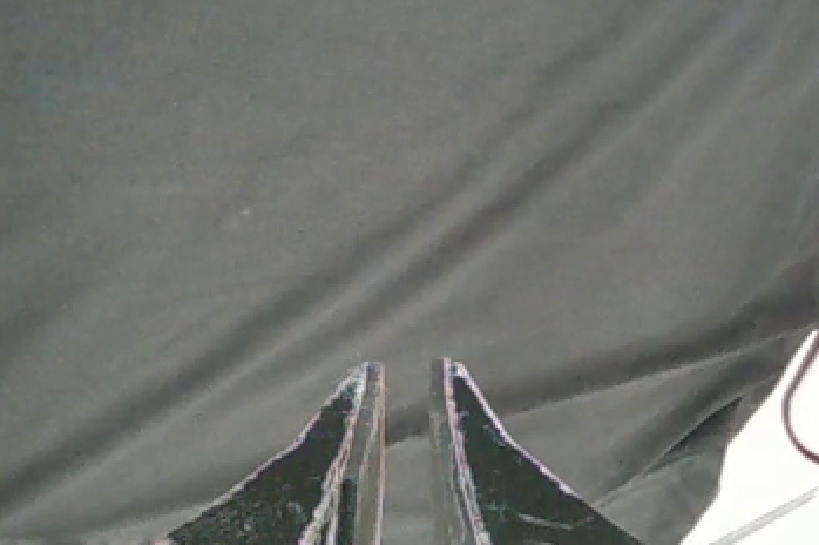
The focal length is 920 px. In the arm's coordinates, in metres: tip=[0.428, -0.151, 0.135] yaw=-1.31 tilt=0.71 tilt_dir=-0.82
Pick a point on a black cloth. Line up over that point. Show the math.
Black cloth: pixel (141, 69)
Going straight down, the gripper lands at: (113, 131)
Offset right in the picture ≈ 0.009 m
Offset up in the picture ≈ 0.015 m
Picture right, in the arm's axes = (cos(yaw), sin(yaw)) = (cos(-1.31), sin(-1.31)) = (0.258, -0.966)
Picture up, in the arm's axes = (-sin(yaw), cos(yaw)) = (0.966, 0.258)
Move = offset right × picture right + offset up × picture up = 0.009 × (0.258, -0.966) + 0.015 × (0.966, 0.258) = (0.017, -0.005) m
Goal = tip + move = (0.428, -0.151) + (0.017, -0.005) = (0.445, -0.156) m
Length of the move = √(0.017² + (-0.005)²) = 0.018 m
Lined up before moving (within 0.02 m)? 0.018 < 0.02, so yes
